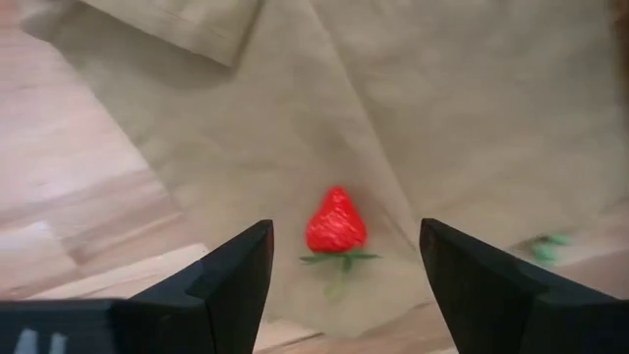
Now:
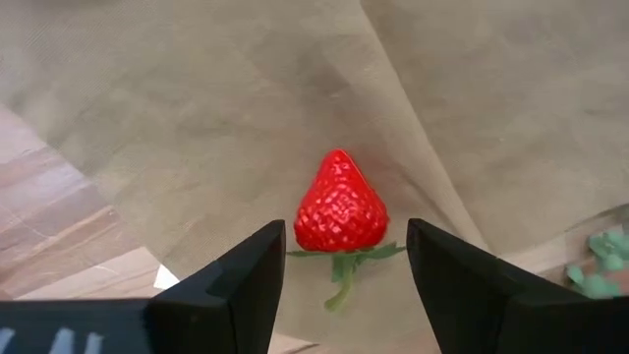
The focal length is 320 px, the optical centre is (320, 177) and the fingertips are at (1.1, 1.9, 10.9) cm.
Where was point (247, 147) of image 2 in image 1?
[280, 179]
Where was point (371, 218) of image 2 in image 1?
[356, 230]
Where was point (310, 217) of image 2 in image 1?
[315, 228]
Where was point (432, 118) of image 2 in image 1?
[400, 171]
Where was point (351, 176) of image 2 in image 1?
[344, 204]
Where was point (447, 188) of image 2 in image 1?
[409, 218]
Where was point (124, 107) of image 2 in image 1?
[201, 148]
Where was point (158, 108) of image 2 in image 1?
[222, 150]
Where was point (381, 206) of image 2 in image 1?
[364, 226]
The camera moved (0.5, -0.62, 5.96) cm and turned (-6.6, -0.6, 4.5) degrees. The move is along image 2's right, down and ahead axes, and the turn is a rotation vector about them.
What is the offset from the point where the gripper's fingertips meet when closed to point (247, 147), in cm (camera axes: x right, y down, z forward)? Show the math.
Same point in image 1: (280, 179)
Lens distortion: small
Corrected for the turn = (280, 179) rotated by (6.6, 0.6, -4.5) degrees = (282, 145)
Disparity in x = 282 - 247 = 35 px
Pixels from centre = 282 - 320 = -38 px
Depth = (focal length * move right - pixels from centre * move ahead) / disparity = (320 * 0.5 - (-38) * 5.96) / 35 = (160 - (-226.48)) / 35 = 386.48 / 35 = 11.0 cm
Right of the camera = (x - centre x) * depth / focal length = (247 - 320) * 11.0 / 320 = -2.5 cm
Down from the camera = (y - centre y) * depth / focal length = (147 - 177) * 11.0 / 320 = -1.0 cm
From the fingertips = (right, down, depth) - fingertips = (-2.5, -1.0, 11.0) - (1.1, 1.9, 10.9) = (-3.6, -2.9, 0.1) cm
Between the fingers? no
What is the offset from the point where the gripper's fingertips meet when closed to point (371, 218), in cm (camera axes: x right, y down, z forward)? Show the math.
Same point in image 1: (356, 230)
Lens distortion: small
Corrected for the turn = (356, 230) rotated by (6.6, 0.6, -4.5) degrees = (362, 190)
Disparity in y = 190 - 218 = -28 px
Pixels from centre = 190 - 177 = 13 px
Depth = (focal length * move down - pixels from centre * move ahead) / disparity = (320 * (-0.62) - 13 * 5.96) / (-28) = (-198.4 - 77.48) / (-28) = -275.88 / (-28) = 9.9 cm
Right of the camera = (x - centre x) * depth / focal length = (371 - 320) * 9.9 / 320 = 1.6 cm
Down from the camera = (y - centre y) * depth / focal length = (218 - 177) * 9.9 / 320 = 1.3 cm
From the fingertips = (right, down, depth) - fingertips = (1.6, 1.3, 9.9) - (1.1, 1.9, 10.9) = (0.5, -0.6, -1.0) cm
Between the fingers? yes
